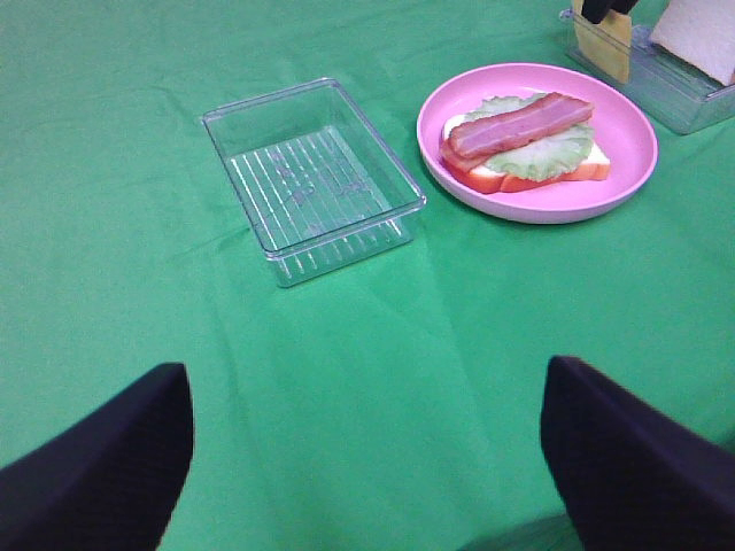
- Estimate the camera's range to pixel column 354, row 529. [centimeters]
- approx. 33.1 centimeters
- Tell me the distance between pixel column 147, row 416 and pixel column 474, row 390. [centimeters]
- approx. 31.5 centimeters
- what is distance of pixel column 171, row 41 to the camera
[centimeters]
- approx. 68.5 centimeters
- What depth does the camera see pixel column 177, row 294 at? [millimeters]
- approx. 442 millimeters
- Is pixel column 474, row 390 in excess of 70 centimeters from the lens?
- no
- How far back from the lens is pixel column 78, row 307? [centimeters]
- approx. 43.6 centimeters
